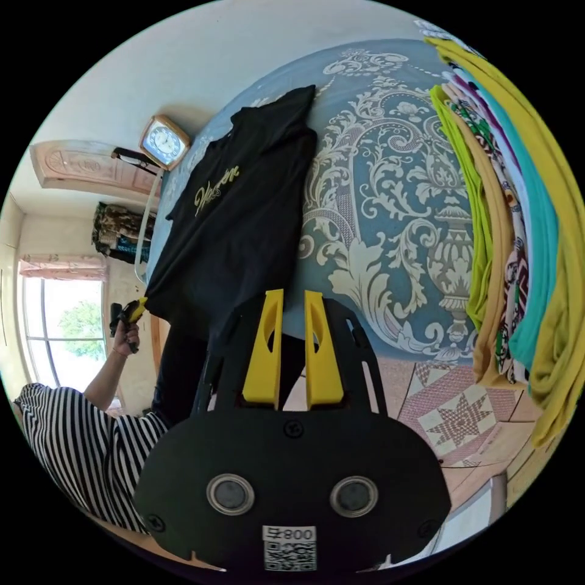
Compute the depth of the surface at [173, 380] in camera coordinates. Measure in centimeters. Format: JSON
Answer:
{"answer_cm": 40}
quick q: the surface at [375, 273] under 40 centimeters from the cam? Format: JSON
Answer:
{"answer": true}
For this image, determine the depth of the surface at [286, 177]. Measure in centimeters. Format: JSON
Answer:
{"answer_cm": 25}
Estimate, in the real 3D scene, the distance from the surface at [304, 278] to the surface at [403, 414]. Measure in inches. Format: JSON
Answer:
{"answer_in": 34}
